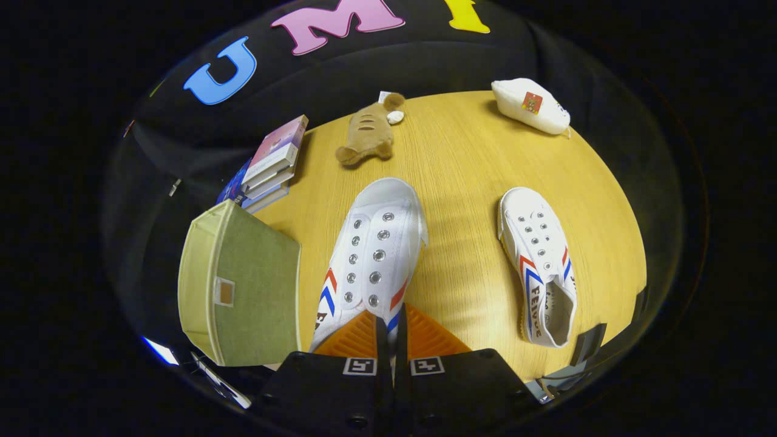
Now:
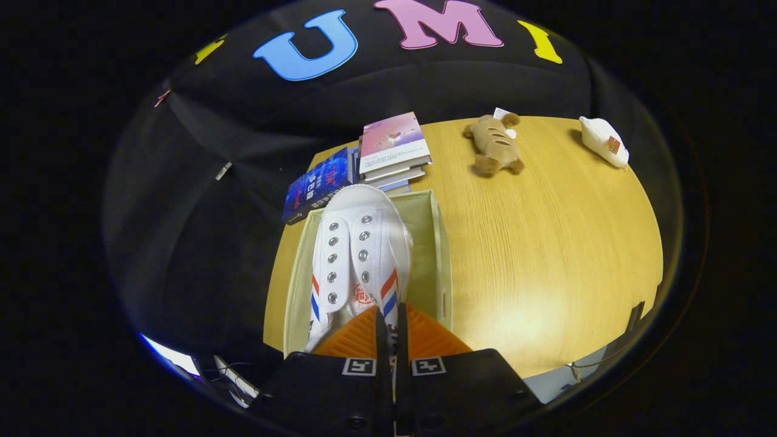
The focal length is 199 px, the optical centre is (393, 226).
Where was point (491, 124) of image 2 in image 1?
[368, 110]
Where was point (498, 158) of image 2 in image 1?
[355, 147]
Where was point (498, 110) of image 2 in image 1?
[382, 94]
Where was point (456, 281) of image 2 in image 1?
[300, 279]
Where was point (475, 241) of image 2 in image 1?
[320, 238]
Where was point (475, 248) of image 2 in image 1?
[319, 246]
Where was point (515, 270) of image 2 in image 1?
hidden
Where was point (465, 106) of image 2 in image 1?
[368, 97]
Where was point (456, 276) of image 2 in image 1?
[301, 274]
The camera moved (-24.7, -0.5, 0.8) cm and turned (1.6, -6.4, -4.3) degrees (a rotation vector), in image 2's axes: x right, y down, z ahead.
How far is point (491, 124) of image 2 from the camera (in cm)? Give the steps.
In image 1: (368, 110)
Lens distortion: too large to triangulate
Depth: about 41.5 cm
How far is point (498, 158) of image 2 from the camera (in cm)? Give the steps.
In image 1: (355, 147)
Lens distortion: too large to triangulate
Depth: about 36.8 cm
